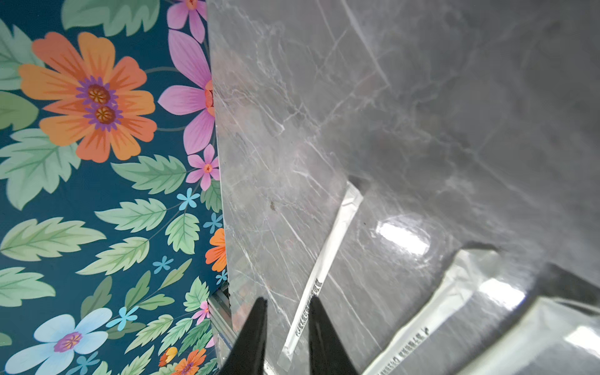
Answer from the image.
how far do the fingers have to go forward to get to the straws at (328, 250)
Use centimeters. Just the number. 5.3
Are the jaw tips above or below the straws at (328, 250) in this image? below
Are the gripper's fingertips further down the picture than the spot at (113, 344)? no
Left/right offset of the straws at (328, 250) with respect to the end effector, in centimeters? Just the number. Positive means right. 2.8
